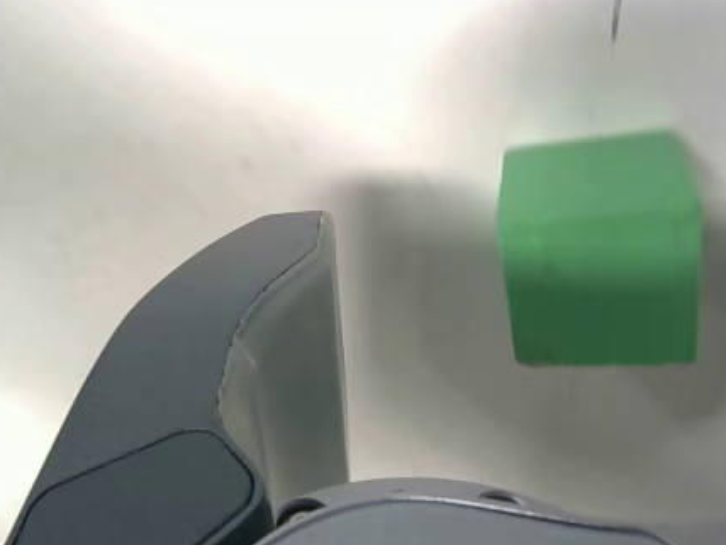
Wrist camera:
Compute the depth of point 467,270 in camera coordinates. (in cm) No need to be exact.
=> Its depth is about 20 cm.
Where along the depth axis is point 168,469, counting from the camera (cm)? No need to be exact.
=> Point 168,469 sits about 7 cm away.
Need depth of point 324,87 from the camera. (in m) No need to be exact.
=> About 0.17 m from the camera.
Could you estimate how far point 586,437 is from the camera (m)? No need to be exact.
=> The camera is 0.22 m from point 586,437.
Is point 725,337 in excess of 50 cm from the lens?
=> no
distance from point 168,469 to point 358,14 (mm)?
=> I get 126 mm.
